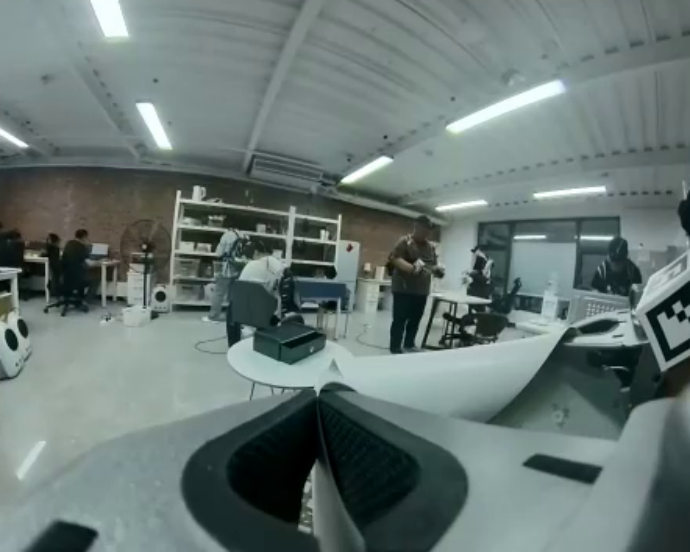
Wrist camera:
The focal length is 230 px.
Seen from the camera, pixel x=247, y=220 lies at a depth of 4.10 metres.
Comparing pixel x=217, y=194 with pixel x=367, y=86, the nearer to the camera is pixel x=367, y=86.
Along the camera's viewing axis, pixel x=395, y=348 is 2.84 metres out.
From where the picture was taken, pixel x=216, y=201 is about 3.52 metres away.
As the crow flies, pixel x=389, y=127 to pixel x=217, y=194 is 3.24 metres.
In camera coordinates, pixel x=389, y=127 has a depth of 2.78 metres.
